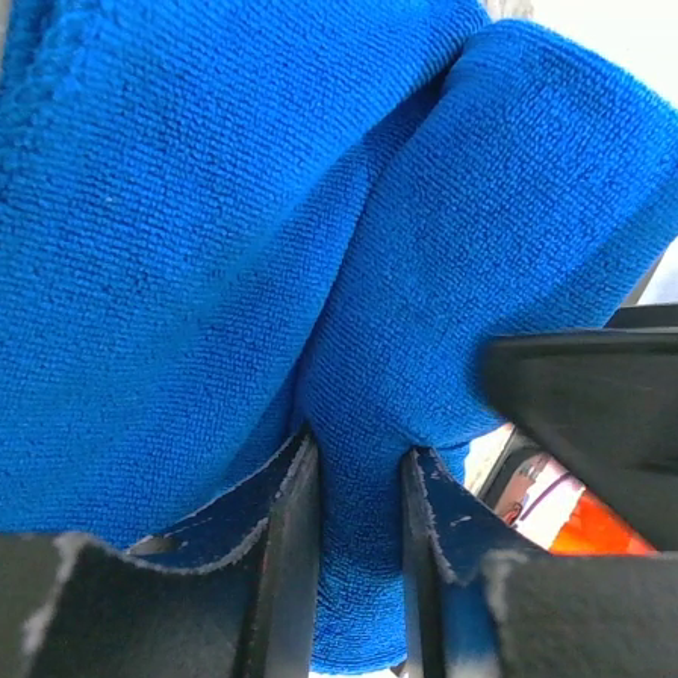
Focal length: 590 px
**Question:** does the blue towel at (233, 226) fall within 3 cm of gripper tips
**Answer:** No

